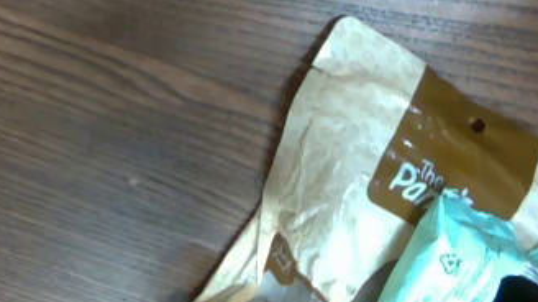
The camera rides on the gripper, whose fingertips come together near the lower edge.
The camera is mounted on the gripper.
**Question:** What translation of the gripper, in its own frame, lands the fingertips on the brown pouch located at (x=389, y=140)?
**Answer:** 67 millimeters right / 36 millimeters down / 123 millimeters forward

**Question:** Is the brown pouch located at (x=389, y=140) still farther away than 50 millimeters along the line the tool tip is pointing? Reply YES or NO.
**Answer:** YES

